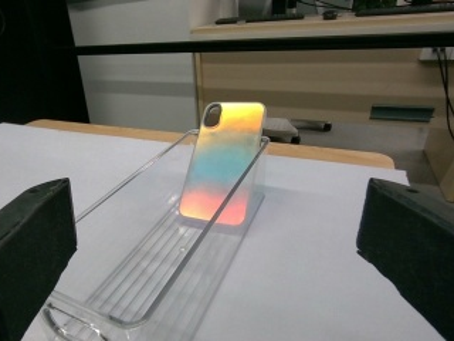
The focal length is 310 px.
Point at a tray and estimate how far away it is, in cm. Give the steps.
Pixel: (145, 272)
Endpoints: (92, 206), (224, 272)
Apparent span = sqrt((224 - 92)^2 + (272 - 206)^2) = 148 px
Physical span ≈ 11.8 cm
Depth = focal length * physical span / apparent span = 310 * 11.8 / 148 = 24.7 cm
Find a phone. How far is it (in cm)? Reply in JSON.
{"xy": [227, 145], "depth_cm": 34.1}
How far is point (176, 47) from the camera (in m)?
1.200
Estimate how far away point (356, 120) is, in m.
1.320
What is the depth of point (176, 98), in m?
1.637
